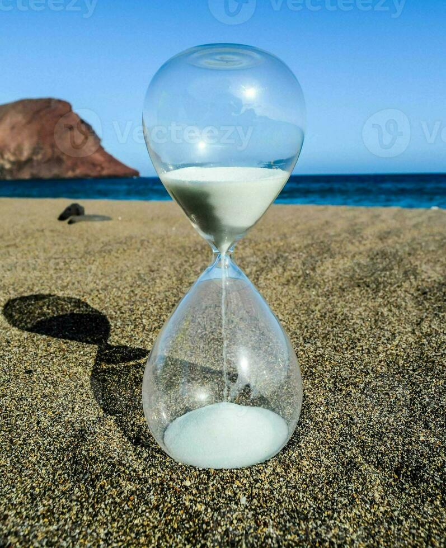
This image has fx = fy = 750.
1. Give the true size of the hourglass at pixel (x=223, y=312) along its longest axis. I need it in centimeters. A rough figure will do. Just the number.
16
2. Can I get the width of the hourglass top bulb at pixel (x=224, y=134) (centimeters)? A rough figure will do. Just the number.
5
3. Give the depth of the hourglass top bulb at pixel (x=224, y=134) relative to the camera. I need it in centimeters. A rough figure will do. Just the number.
26
